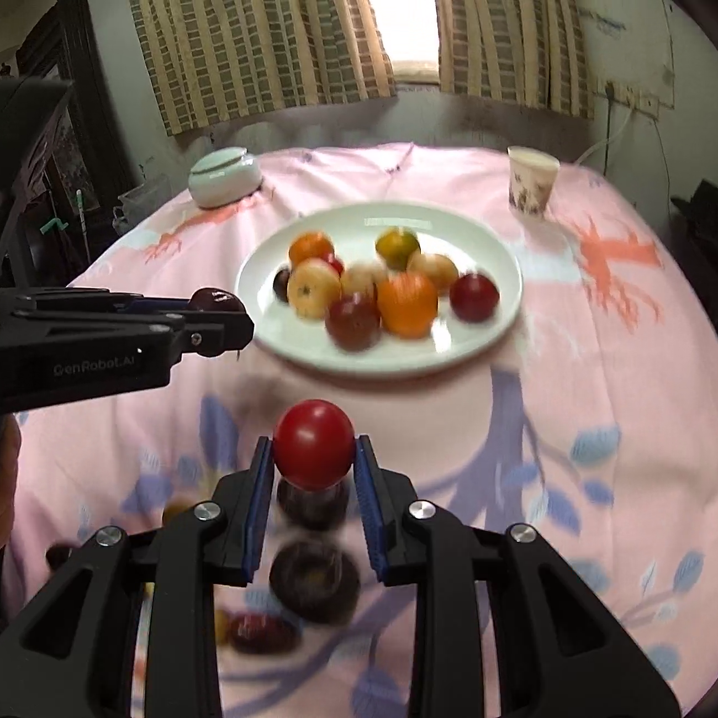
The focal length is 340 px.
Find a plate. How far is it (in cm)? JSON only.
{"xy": [469, 243], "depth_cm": 30.6}
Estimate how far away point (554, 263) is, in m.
0.279
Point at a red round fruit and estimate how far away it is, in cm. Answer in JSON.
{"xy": [312, 444], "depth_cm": 11.1}
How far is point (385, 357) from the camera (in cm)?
24.4
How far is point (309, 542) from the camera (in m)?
0.155
